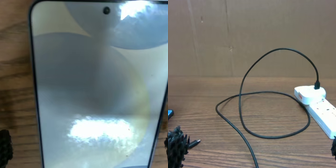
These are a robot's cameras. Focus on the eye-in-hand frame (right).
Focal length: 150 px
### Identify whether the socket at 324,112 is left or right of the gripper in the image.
Right

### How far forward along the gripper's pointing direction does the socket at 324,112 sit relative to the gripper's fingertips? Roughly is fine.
23 centimeters

